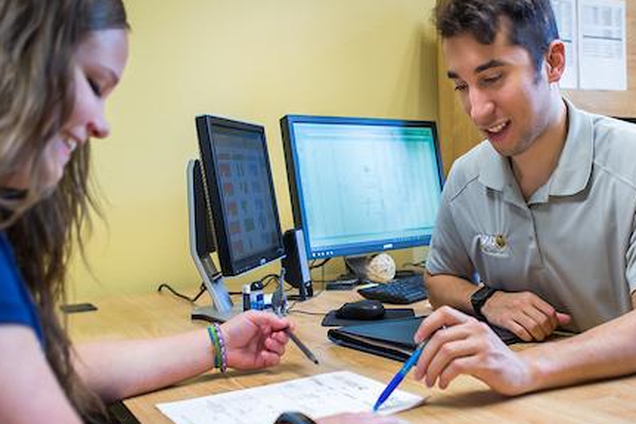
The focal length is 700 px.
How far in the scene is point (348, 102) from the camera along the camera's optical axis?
2.35 metres

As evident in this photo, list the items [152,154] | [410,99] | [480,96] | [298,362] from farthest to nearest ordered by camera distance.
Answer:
[410,99] > [152,154] > [480,96] > [298,362]

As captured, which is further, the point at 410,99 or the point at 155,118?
the point at 410,99

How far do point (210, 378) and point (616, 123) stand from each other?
94cm

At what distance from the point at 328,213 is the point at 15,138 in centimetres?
143

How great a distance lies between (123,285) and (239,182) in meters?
0.70

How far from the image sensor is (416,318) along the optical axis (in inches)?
55.3

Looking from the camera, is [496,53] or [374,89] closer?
[496,53]

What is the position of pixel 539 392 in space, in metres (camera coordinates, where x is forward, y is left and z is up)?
(0.93, -0.30, -0.24)

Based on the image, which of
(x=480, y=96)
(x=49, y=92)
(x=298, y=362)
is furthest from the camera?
(x=480, y=96)

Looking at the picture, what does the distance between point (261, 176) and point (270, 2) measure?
74 centimetres

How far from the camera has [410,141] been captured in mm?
2201

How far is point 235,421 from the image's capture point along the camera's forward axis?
866 millimetres

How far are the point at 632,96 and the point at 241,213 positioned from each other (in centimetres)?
175

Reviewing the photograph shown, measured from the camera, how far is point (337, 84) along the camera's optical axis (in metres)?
2.32

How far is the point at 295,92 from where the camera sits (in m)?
2.25

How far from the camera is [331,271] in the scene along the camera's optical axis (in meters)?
2.27

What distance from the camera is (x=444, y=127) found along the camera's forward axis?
96.1 inches

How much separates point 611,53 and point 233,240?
176 centimetres

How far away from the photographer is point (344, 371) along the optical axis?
1099 mm

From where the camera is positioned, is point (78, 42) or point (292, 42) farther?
point (292, 42)

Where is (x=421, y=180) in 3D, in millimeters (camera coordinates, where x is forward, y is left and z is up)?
(2208, -327, 98)

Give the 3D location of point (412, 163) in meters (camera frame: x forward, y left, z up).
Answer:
(2.20, -0.30, 0.15)
